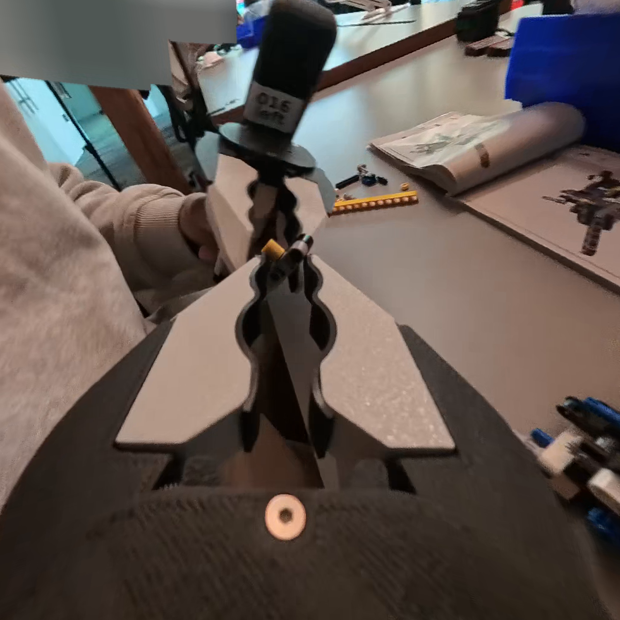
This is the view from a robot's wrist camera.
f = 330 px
Query: depth from camera for the spot at (171, 453)
Use cm.
Result: Close to 6.3 cm.
Query: depth from camera for the spot at (486, 231)
Use cm.
Result: Close to 27.5 cm.
Query: depth from camera for the spot at (352, 278)
Use cm.
Result: Close to 27.9 cm.
Query: depth from camera for the spot at (293, 427)
Use cm.
Result: Close to 20.7 cm.
Query: depth from camera for the spot at (191, 176)
Use cm.
Result: Close to 250.6 cm.
Query: depth from camera for the spot at (609, 314)
Use cm.
Result: Close to 20.3 cm.
Query: Along the viewing direction, how far away is the spot at (273, 463)? Use cm.
Result: Its depth is about 19.4 cm.
